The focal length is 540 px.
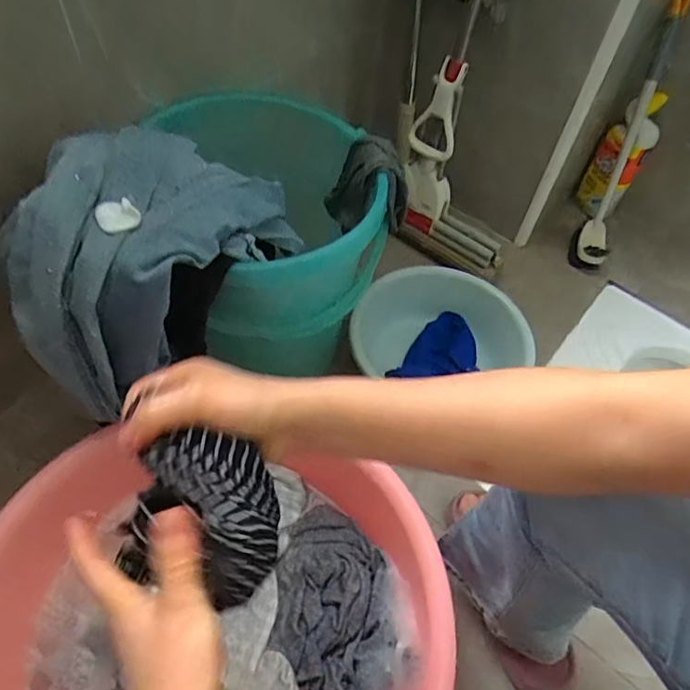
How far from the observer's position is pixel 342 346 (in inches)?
31.82

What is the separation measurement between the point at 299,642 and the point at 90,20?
28.38 inches

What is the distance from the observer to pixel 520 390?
0.31 meters

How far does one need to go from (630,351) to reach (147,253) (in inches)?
37.22

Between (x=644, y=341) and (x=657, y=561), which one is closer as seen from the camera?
(x=657, y=561)

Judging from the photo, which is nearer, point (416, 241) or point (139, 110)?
point (139, 110)

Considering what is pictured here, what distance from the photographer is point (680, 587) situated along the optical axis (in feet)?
1.12

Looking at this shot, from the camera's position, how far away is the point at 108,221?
0.49m

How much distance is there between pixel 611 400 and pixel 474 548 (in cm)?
38.1

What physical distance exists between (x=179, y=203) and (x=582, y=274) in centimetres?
94.1

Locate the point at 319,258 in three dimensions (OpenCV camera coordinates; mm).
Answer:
(-28, -95, 589)

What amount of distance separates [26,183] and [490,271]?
80.6 cm

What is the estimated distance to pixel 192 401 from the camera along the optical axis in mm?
307

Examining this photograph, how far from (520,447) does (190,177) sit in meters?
0.41

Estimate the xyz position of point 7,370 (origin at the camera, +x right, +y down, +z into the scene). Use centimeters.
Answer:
(-48.5, 3.6, 77.3)

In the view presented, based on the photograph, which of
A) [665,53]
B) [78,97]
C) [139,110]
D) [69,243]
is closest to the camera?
[69,243]

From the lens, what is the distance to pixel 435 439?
1.041 feet

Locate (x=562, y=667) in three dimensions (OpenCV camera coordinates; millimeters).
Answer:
(262, 388, 648)

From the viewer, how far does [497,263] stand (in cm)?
107.3

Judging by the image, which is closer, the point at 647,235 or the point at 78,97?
the point at 78,97

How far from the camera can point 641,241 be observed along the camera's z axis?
113.7cm

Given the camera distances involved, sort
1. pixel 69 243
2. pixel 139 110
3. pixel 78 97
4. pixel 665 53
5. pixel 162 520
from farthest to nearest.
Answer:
1. pixel 665 53
2. pixel 139 110
3. pixel 78 97
4. pixel 69 243
5. pixel 162 520

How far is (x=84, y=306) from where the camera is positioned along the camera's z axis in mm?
494
